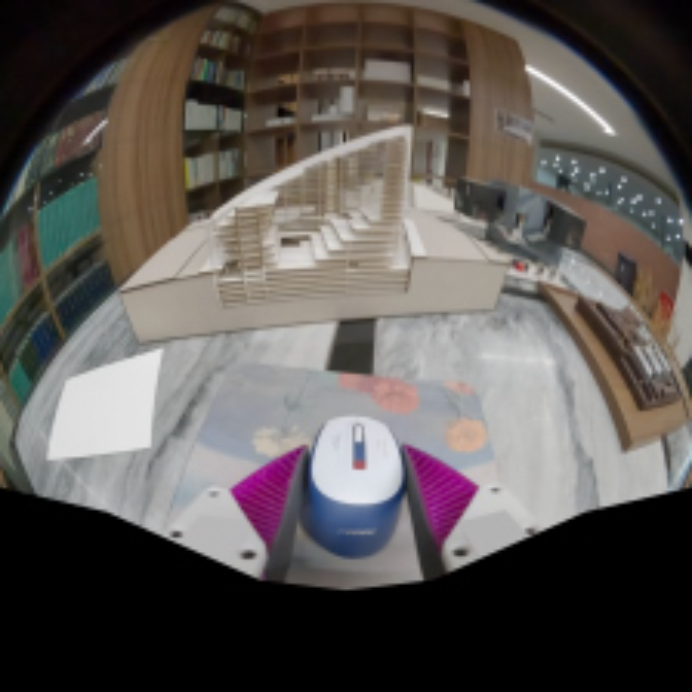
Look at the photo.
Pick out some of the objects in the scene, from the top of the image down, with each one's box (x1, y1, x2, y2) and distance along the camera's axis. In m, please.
1. architectural model: [210, 127, 414, 309]; 0.323 m
2. computer monitor: [454, 179, 507, 222]; 0.524 m
3. floral mat: [167, 365, 494, 587]; 0.233 m

